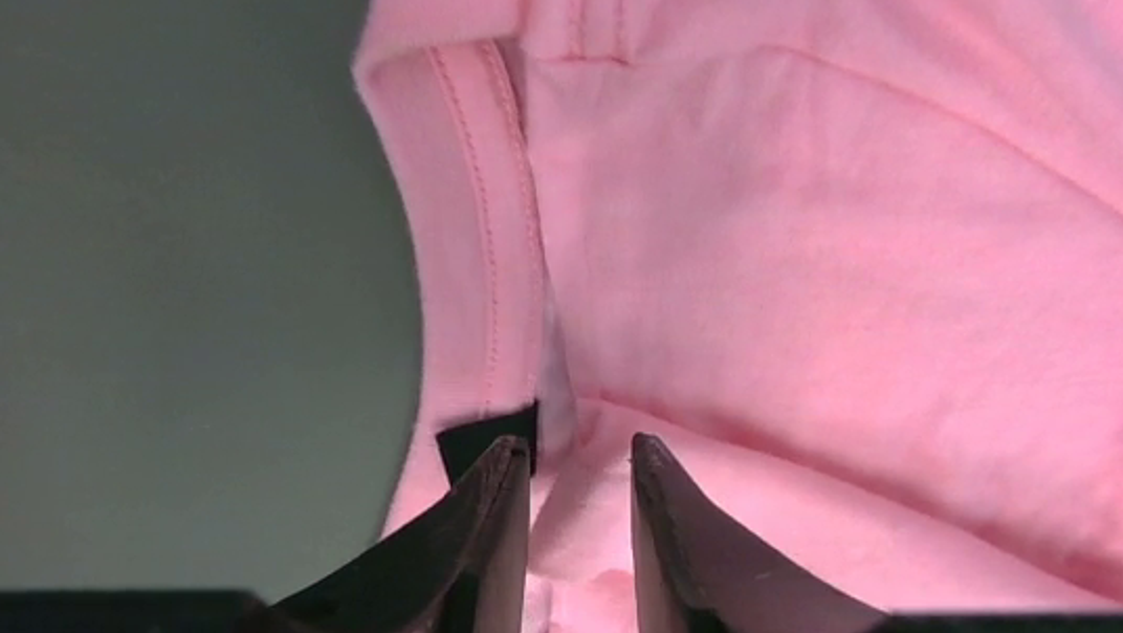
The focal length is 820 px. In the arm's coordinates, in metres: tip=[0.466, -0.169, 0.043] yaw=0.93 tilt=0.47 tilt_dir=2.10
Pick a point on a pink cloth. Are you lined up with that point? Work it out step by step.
Pink cloth: pixel (809, 160)
Where the gripper would land: (558, 400)
Offset right in the picture ~ 0.046 m
Offset up in the picture ~ 0.048 m
Picture right, in the arm's axes = (cos(yaw), sin(yaw)) = (cos(0.93), sin(0.93)) = (0.598, 0.802)
Picture up, in the arm's axes = (-sin(yaw), cos(yaw)) = (-0.802, 0.598)
Move = offset right * picture right + offset up * picture up = 0.046 * (0.598, 0.802) + 0.048 * (-0.802, 0.598) = (-0.011, 0.066) m
Goal = tip + move = (0.466, -0.169) + (-0.011, 0.066) = (0.455, -0.103) m
Distance to move = sqrt((-0.011)**2 + 0.066**2) = 0.067 m
Lined up (within 0.02 m)? 0.067 >= 0.02, so no
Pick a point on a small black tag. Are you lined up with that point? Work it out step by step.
Small black tag: pixel (461, 443)
Where the gripper would land: (558, 400)
Offset right in the picture ~ -0.021 m
Offset up in the picture ~ -0.007 m
Picture right, in the arm's axes = (cos(yaw), sin(yaw)) = (cos(0.93), sin(0.93)) = (0.598, 0.802)
Picture up, in the arm's axes = (-sin(yaw), cos(yaw)) = (-0.802, 0.598)
Move = offset right * picture right + offset up * picture up = -0.021 * (0.598, 0.802) + (-0.007) * (-0.802, 0.598) = (-0.007, -0.021) m
Goal = tip + move = (0.466, -0.169) + (-0.007, -0.021) = (0.459, -0.190) m
Distance to move = sqrt((-0.007)**2 + (-0.021)**2) = 0.022 m
Lined up (within 0.02 m)? 0.022 >= 0.02, so no
